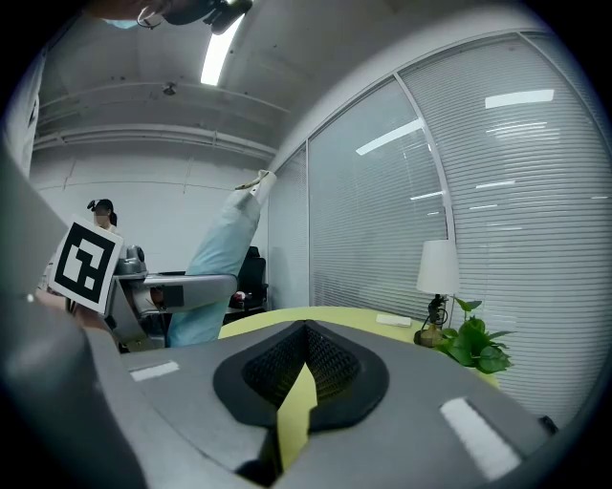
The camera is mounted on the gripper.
Is point (224,332) nearer to the point the photo was taken from than point (283,280)? (yes/no)
=> Yes.
Is point (292,208) nearer to the point the photo was taken from than point (180,284)? (yes/no)
=> No.
Is point (185,176) nearer to the point the photo was taken from than point (343,199)? (yes/no)
=> No.
how far apart point (180,284) and point (185,176)
=> Roughly 2.75 metres.
Need depth of point (289,185) from the camera.
=> Roughly 1.77 metres.
